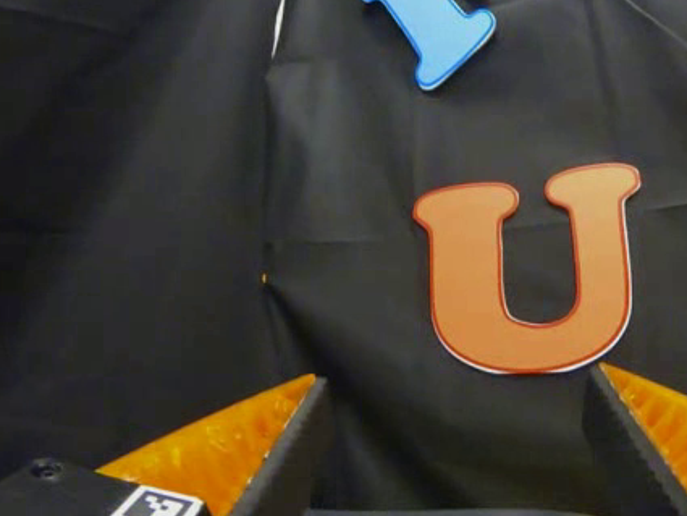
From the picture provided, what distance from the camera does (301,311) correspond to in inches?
30.32

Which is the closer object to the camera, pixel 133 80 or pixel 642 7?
pixel 642 7

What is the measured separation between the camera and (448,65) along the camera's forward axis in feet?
2.20

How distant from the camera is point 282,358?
0.81m

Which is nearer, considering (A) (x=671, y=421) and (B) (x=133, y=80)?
(A) (x=671, y=421)

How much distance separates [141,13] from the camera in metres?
0.71

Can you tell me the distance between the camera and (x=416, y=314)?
68.3 cm

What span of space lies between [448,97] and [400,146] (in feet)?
0.35

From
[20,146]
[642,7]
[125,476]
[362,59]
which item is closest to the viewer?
[125,476]

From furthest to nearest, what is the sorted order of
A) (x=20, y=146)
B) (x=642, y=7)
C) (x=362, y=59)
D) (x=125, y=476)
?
(x=362, y=59)
(x=20, y=146)
(x=642, y=7)
(x=125, y=476)

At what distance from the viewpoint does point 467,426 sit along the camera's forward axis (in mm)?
632

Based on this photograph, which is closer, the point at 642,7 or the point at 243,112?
the point at 642,7

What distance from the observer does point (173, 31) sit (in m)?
0.75

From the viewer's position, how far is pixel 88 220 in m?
0.69

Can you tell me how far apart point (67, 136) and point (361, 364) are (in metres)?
0.56

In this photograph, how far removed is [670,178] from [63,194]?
79.8 centimetres

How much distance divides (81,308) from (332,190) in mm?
431

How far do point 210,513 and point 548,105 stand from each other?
634 mm

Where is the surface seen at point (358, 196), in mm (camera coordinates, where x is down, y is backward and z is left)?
(-101, -747, -21)

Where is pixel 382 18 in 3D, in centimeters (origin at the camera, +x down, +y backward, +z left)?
(-43.4, -74.3, -4.9)

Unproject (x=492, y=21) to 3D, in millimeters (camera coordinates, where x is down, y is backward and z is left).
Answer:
(-372, -622, -199)

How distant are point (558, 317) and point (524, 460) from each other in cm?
22.2

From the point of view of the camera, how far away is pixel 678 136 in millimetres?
475
